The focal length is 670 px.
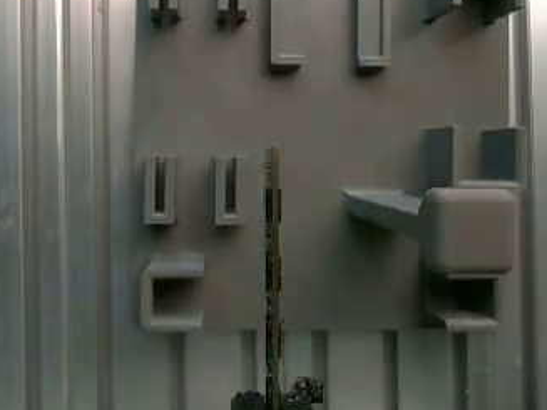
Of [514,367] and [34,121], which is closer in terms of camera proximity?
[34,121]

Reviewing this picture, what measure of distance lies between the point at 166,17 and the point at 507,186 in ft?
0.647

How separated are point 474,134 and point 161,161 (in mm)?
173

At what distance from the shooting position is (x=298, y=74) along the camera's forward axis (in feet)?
1.185

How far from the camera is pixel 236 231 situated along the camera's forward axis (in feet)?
1.194

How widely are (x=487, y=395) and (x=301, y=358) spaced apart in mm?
108

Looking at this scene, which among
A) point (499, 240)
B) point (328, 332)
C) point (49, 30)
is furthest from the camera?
point (328, 332)

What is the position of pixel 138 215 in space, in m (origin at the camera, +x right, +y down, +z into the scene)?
(-0.074, 0.005, 0.361)

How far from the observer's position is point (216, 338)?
374 millimetres

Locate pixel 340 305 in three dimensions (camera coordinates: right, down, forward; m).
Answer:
(0.036, 0.054, 0.374)

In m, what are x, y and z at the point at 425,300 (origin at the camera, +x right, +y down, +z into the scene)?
(0.082, 0.051, 0.373)

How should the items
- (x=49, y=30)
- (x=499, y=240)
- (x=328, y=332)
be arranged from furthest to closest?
(x=328, y=332) > (x=49, y=30) > (x=499, y=240)

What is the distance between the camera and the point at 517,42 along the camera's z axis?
37.9 cm

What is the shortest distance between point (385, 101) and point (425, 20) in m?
0.050

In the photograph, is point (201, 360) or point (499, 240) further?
point (201, 360)

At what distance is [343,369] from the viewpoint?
38.2 centimetres

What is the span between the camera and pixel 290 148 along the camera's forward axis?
364 mm

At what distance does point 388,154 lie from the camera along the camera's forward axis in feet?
1.210

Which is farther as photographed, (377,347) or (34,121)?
(377,347)

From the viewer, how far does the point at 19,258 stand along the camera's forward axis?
35.9 cm

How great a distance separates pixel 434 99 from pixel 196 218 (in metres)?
0.146

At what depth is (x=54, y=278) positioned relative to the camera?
1.187ft
